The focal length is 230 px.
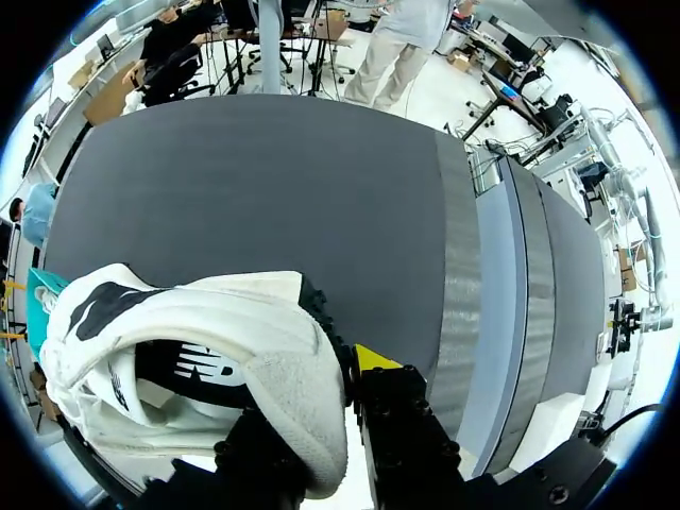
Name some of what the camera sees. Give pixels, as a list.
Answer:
- sneaker (213, 352)

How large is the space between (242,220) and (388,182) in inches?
13.50

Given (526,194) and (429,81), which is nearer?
(526,194)

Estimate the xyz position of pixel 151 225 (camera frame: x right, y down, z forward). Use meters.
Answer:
(-0.445, -0.082, 0.394)

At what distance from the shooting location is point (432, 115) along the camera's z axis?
1655 mm

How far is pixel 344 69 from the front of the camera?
1.603m

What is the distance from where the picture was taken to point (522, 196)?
60.9 centimetres

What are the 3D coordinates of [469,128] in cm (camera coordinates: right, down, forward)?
(135.1, -136.4, 172.6)

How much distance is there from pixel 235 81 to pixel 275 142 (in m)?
1.015

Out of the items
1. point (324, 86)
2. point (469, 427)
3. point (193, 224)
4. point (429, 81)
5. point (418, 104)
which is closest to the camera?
point (193, 224)

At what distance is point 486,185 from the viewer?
131.1 cm

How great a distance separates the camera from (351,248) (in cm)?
45.7

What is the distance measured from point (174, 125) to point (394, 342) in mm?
843

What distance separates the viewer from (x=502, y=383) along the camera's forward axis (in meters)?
0.528

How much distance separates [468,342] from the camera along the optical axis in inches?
17.93

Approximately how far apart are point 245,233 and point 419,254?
0.374m

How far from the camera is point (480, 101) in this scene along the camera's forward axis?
197.0cm

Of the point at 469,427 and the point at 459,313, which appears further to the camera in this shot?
the point at 469,427
